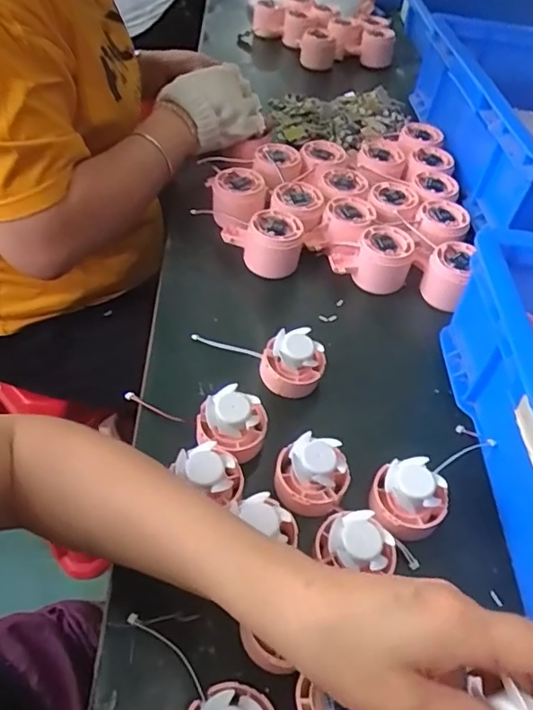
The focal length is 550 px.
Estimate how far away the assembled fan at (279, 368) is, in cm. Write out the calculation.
Endpoints: (190, 337), (311, 330)
Actual span: about 10.8 cm
Apparent span = sqrt((311 - 190)^2 + (337 - 330)^2) = 121 px
Depth = focal length * actual span / apparent span = 550 * 10.8 / 121 = 49.1 cm
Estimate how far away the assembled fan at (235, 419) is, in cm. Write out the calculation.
Endpoints: (200, 405), (265, 436)
Actual span: about 5.7 cm
Apparent span = sqrt((265 - 200)^2 + (436 - 405)^2) = 72 px
Depth = focal length * actual span / apparent span = 550 * 5.7 / 72 = 43.5 cm
